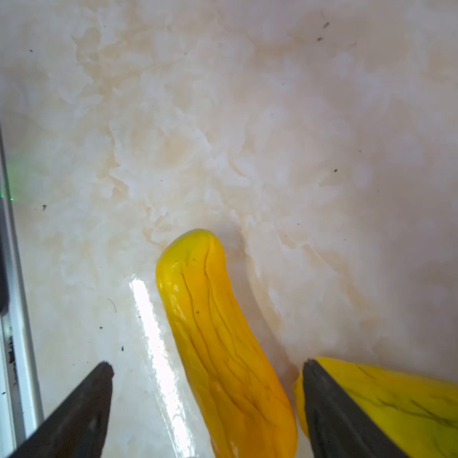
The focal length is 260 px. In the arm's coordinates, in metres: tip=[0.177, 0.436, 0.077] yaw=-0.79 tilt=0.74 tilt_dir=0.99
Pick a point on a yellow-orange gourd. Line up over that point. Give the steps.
Yellow-orange gourd: pixel (240, 395)
Going straight down, the gripper lands at: (214, 358)
Gap right in the picture ≈ 0.011 m
Gap up in the picture ≈ -0.015 m
Picture right, in the arm's axes = (cos(yaw), sin(yaw)) = (cos(-0.79), sin(-0.79)) = (0.704, -0.710)
Picture up, in the arm's axes = (-sin(yaw), cos(yaw)) = (0.710, 0.704)
Move = gap right × picture right + gap up × picture up = 0.011 × (0.704, -0.710) + (-0.015) × (0.710, 0.704) = (-0.003, -0.018) m
Target = tip + move = (0.177, 0.436) + (-0.003, -0.018) = (0.174, 0.418) m
Distance to move = √((-0.003)² + (-0.018)²) = 0.018 m
Lined up before moving (within 0.02 m)? 0.018 < 0.02, so yes
